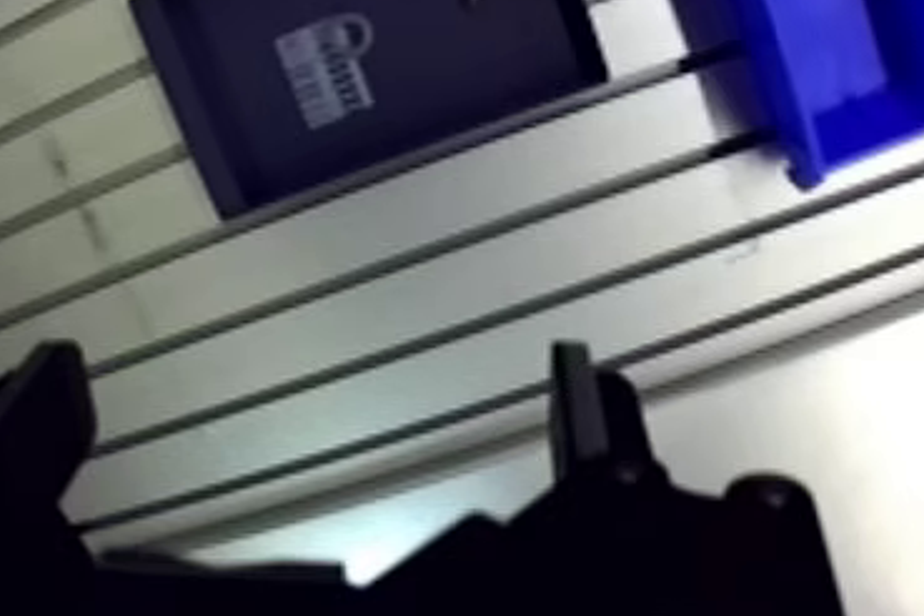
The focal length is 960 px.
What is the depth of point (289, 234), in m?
0.514
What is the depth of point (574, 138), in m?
0.500
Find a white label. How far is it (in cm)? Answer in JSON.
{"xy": [324, 48], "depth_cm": 47.4}
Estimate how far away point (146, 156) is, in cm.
49.7
